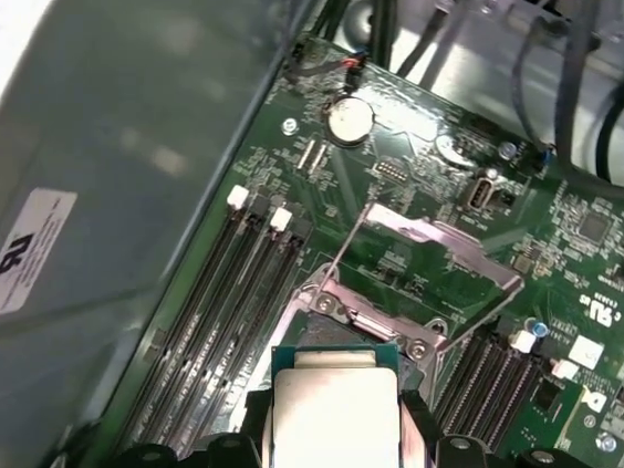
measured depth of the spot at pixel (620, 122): 21.5 centimeters
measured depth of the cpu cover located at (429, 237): 20.1 centimeters
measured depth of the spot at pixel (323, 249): 20.2 centimeters
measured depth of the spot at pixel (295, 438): 14.9 centimeters
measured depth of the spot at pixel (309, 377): 15.1 centimeters
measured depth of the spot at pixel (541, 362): 18.7 centimeters
